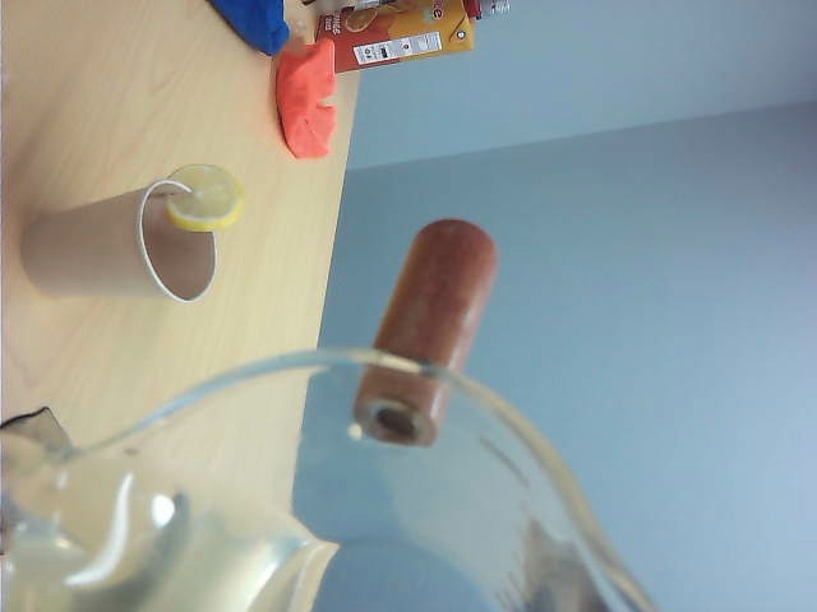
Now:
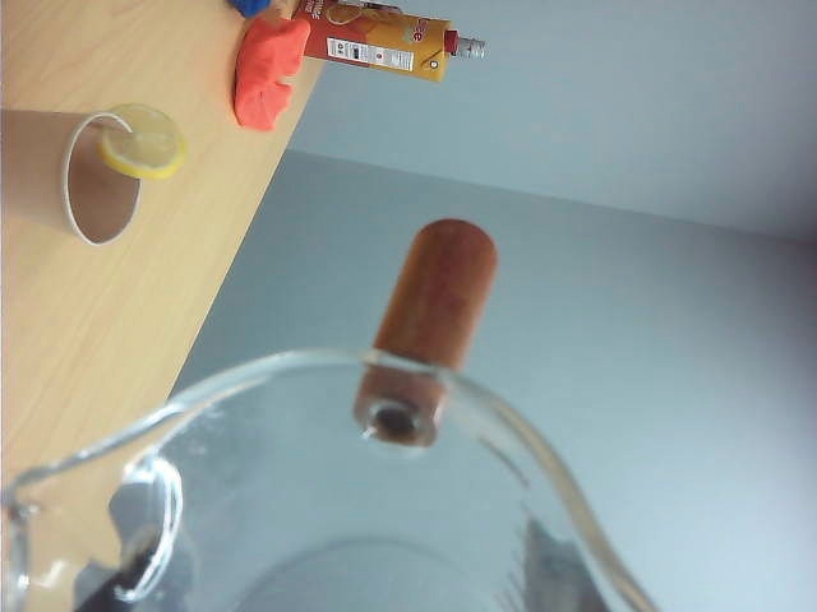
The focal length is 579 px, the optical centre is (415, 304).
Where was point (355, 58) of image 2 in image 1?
[384, 57]
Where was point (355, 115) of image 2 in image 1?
[407, 114]
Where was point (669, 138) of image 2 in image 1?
[740, 24]
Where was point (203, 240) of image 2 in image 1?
[294, 274]
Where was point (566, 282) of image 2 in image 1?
[669, 211]
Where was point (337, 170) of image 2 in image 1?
[405, 172]
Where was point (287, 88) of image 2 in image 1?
[330, 109]
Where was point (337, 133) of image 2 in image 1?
[395, 137]
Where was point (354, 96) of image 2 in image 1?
[400, 96]
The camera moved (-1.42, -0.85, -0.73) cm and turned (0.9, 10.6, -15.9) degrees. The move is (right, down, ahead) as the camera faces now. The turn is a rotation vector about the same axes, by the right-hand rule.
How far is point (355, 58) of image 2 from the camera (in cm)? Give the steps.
Match in image 1: (384, 57)
Lens distortion: small
With the camera's turn undone = (384, 57) rotated by (-0.9, -10.6, 15.9) degrees = (346, 50)
Disparity in x = 346 - 355 = -9 px, too small to triangulate
Estimated depth ≈ 87.8 cm
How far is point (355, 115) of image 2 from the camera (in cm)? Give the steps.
Match in image 1: (407, 114)
Lens distortion: small
With the camera's turn undone = (407, 114) rotated by (-0.9, -10.6, 15.9) degrees = (352, 112)
Disparity in x = 352 - 355 = -3 px, too small to triangulate
Estimated depth ≈ 235.4 cm
